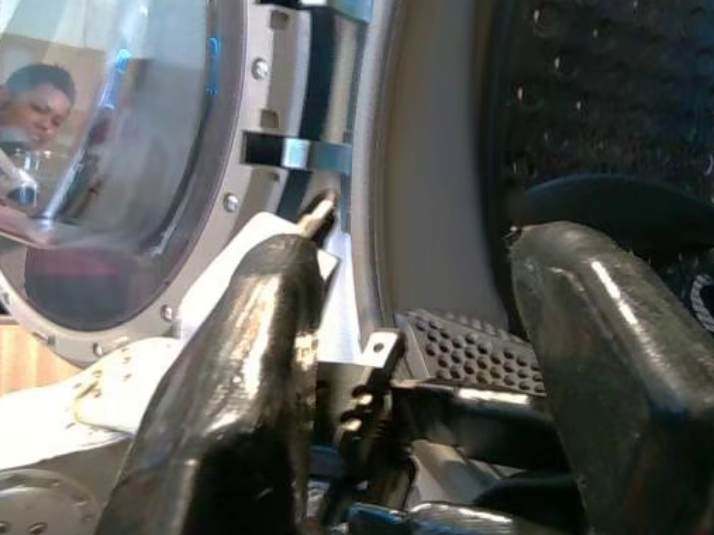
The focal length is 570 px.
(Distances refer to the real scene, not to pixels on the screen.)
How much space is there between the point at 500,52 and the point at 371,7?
80 millimetres

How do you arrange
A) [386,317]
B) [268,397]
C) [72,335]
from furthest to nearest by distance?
[72,335] → [386,317] → [268,397]

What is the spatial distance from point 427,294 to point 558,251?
203 mm

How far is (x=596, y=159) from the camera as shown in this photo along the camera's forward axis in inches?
19.51

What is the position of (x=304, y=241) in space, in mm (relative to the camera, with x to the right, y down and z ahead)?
(-8, -4, 89)

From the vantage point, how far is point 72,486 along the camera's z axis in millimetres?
201

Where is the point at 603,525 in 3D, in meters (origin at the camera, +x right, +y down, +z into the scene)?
(0.030, 0.032, 0.072)

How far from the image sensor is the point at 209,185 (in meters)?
0.34

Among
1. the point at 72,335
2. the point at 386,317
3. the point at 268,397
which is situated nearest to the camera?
the point at 268,397

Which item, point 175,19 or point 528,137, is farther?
point 528,137

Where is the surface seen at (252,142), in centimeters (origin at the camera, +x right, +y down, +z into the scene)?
(-5.8, -6.8, 31.3)

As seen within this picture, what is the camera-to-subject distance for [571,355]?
7.6 centimetres

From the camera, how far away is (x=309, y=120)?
0.31 meters

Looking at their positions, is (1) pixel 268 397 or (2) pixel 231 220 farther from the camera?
(2) pixel 231 220

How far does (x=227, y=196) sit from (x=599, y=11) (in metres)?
0.32

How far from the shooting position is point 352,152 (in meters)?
0.29

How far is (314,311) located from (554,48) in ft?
1.33

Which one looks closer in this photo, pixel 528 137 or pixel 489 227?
pixel 489 227

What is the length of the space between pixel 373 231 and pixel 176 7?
0.17 meters

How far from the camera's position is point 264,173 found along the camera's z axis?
318 mm

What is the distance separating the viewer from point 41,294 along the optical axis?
0.44 metres

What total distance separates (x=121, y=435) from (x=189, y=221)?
17.3 centimetres

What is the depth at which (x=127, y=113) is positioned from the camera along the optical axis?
1.062 ft
